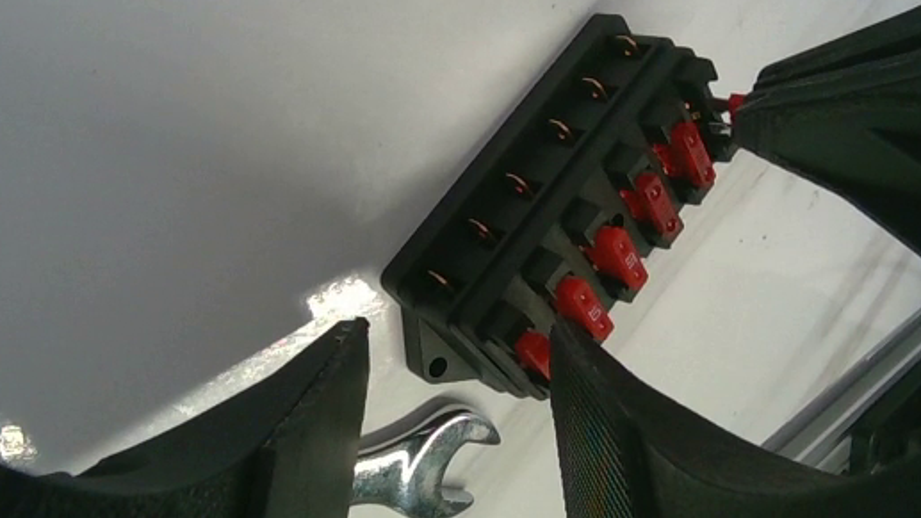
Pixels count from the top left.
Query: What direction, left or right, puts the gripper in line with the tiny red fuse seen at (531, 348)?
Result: Right, no doubt.
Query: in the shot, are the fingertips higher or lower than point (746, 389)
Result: In the shot, the fingertips appear higher than point (746, 389).
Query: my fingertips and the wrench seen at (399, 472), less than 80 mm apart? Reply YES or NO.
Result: YES.
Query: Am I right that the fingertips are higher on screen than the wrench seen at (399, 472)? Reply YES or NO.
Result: YES.
